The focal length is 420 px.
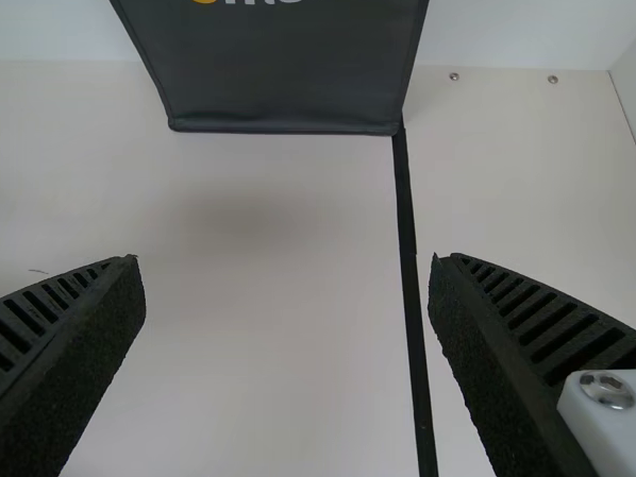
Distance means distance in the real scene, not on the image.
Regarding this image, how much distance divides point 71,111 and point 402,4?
433mm

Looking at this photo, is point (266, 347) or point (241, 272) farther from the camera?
point (241, 272)

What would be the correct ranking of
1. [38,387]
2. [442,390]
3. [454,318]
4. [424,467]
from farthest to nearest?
[442,390]
[424,467]
[454,318]
[38,387]

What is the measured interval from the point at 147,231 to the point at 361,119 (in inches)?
11.21

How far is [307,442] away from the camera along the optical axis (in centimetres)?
38.4

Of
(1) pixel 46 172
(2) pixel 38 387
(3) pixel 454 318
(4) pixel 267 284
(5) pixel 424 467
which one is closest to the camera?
(2) pixel 38 387

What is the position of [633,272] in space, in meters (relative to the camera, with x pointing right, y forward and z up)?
(0.350, 0.460, -0.038)

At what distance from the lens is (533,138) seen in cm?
53.5

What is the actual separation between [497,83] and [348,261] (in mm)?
342

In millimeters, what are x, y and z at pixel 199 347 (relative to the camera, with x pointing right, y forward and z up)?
(-119, 417, -110)

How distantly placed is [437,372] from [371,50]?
32.9 centimetres

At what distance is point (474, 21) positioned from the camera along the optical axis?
52.4 centimetres

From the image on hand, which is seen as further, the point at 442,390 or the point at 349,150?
the point at 349,150

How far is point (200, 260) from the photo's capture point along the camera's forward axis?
0.457m

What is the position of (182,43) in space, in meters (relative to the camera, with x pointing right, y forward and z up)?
(-0.135, 0.414, 0.195)

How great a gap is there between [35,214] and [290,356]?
33.7 centimetres

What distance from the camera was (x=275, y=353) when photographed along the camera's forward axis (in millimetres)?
417

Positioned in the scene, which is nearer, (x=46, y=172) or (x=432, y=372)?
(x=432, y=372)

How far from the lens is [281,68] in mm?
443

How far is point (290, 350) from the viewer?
0.419m

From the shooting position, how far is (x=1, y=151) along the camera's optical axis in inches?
20.12

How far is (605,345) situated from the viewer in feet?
0.249

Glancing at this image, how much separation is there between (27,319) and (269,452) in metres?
0.348
